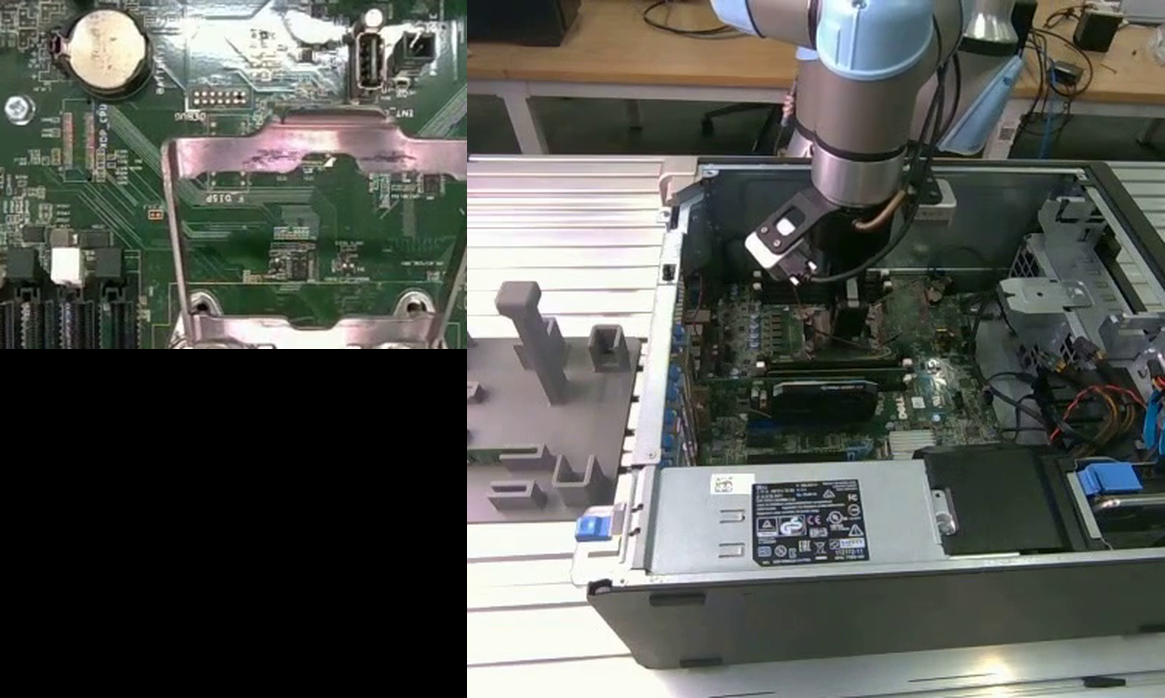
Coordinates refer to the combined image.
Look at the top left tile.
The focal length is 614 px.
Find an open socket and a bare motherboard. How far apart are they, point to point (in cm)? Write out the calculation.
Open socket: at (316, 340), depth ≈ 15.8 cm
Bare motherboard: at (290, 33), depth ≈ 16.0 cm
Gap across the image ≈ 8.1 cm
Depth gap = 16.0 − 15.8 = 0.2 cm
Total distance = √(gap across the image² + depth gap²) = √(8.1² + 0.2²) = 8.1 cm
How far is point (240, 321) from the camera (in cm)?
15.9
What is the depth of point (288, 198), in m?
0.161
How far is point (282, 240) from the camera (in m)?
0.162
